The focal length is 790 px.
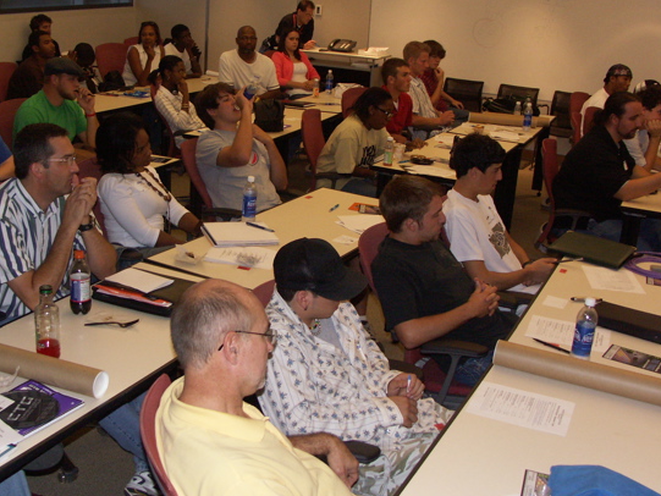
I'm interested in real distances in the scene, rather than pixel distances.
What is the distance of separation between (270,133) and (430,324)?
3.76m

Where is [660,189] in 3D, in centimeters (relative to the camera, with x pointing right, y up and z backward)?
(227, 40, -571)

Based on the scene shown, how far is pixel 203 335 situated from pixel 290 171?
669 centimetres

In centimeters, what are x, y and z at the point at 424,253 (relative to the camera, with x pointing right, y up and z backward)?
(40, -2, -345)

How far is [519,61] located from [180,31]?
4.37 metres

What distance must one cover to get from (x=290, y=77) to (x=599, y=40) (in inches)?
151

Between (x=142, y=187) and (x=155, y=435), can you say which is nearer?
(x=155, y=435)

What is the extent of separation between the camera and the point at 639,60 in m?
9.86

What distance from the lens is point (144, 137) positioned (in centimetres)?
395

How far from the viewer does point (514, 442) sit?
2.48 meters

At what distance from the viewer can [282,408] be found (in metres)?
2.48

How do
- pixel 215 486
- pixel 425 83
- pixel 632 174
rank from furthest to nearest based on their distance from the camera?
1. pixel 425 83
2. pixel 632 174
3. pixel 215 486

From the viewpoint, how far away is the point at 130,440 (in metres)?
3.02

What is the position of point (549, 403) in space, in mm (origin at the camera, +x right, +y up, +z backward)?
(723, -519, -2722)

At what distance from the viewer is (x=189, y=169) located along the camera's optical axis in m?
5.03

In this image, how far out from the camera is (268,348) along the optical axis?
1.98m

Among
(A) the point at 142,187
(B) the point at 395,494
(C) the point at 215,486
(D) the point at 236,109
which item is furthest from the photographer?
(D) the point at 236,109

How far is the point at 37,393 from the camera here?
94.3 inches

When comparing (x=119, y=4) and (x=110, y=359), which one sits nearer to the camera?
(x=110, y=359)

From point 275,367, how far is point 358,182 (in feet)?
11.5

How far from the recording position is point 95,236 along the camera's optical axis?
3.46 m

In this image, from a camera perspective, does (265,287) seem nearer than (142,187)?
Yes

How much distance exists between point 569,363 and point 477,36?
27.3ft
